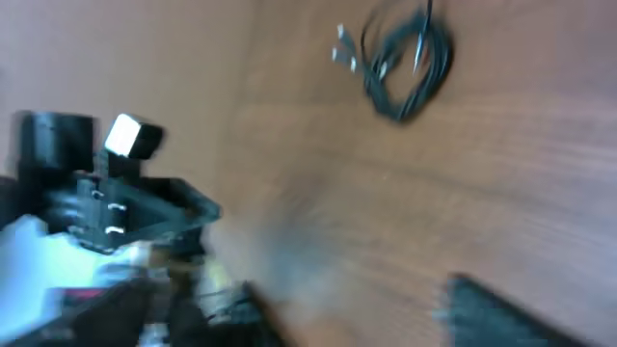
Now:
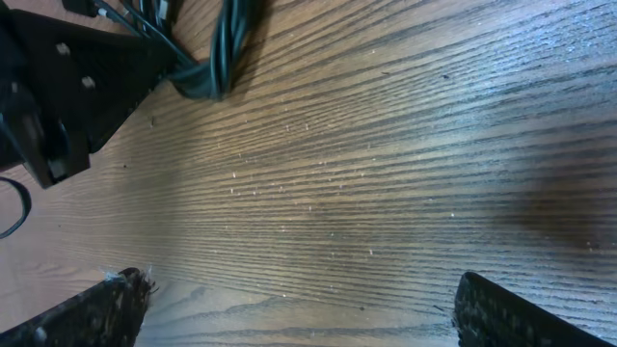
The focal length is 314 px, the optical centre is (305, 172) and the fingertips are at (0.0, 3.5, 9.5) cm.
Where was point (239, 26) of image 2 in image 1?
[422, 98]
